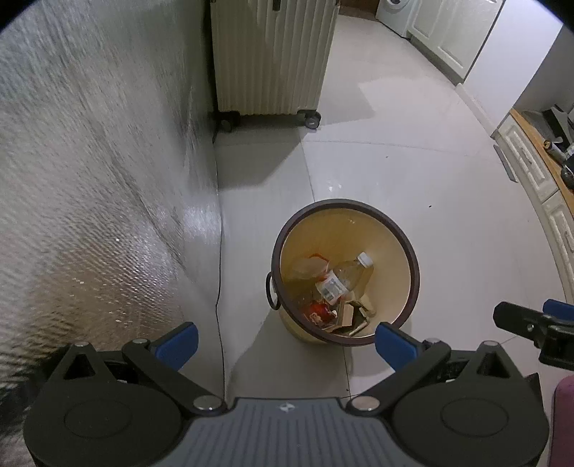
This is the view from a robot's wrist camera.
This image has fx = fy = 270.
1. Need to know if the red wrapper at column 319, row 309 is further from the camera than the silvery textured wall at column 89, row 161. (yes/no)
Yes
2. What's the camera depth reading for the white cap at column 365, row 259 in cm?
52.6
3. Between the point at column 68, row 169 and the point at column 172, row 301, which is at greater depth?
point at column 172, row 301
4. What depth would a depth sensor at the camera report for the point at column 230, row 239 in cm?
68.9
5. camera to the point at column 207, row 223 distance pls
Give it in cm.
50.7
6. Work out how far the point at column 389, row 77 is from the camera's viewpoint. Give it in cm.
114.4
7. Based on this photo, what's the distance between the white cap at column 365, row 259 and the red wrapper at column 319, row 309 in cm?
13.6
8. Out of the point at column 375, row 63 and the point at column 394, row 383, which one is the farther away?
point at column 375, row 63
